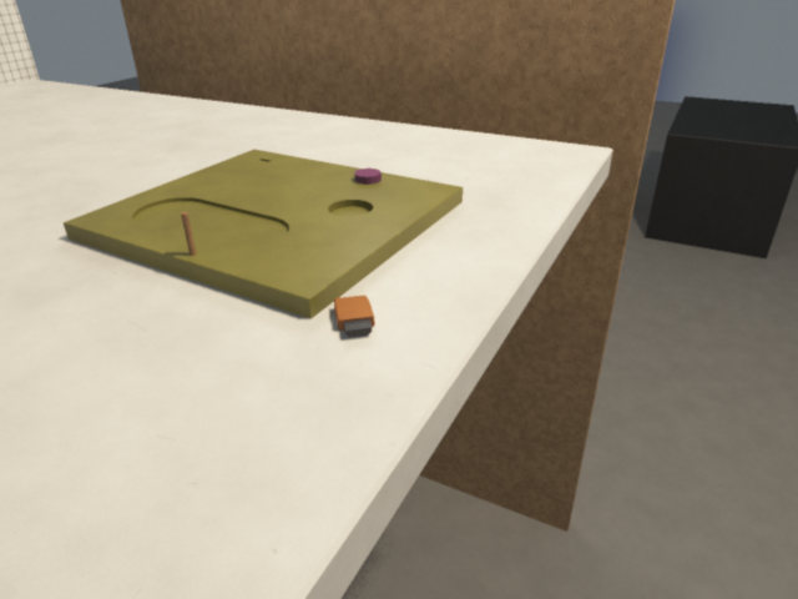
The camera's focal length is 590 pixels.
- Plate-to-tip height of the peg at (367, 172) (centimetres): 0.6
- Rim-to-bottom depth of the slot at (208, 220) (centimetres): 0.3
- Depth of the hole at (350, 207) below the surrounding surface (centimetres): 0.6
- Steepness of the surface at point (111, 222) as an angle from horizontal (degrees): 0
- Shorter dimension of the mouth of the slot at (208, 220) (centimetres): 5.4
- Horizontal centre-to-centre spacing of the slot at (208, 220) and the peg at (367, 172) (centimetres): 13.5
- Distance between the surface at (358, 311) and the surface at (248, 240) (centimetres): 11.7
